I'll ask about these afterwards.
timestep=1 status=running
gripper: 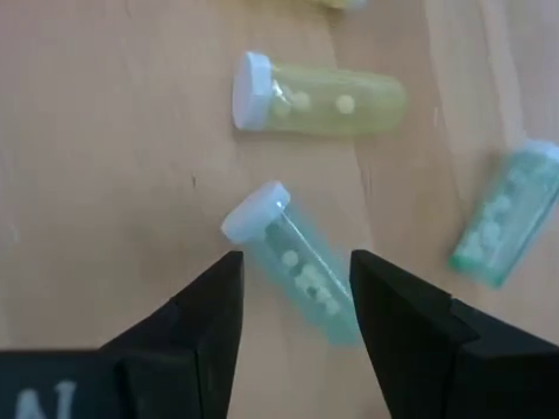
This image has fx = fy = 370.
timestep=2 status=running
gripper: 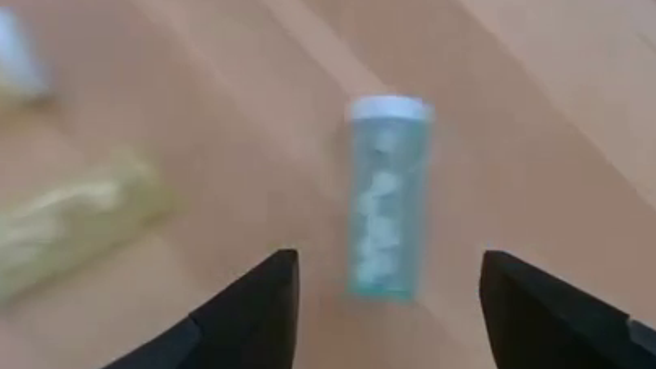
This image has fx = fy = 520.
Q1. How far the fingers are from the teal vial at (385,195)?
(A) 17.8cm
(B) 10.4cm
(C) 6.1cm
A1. (C)

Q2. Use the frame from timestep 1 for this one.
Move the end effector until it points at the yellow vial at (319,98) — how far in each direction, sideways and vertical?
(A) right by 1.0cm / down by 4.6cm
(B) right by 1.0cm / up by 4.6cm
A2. (B)

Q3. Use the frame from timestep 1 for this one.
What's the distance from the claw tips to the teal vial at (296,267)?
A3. 1.9cm

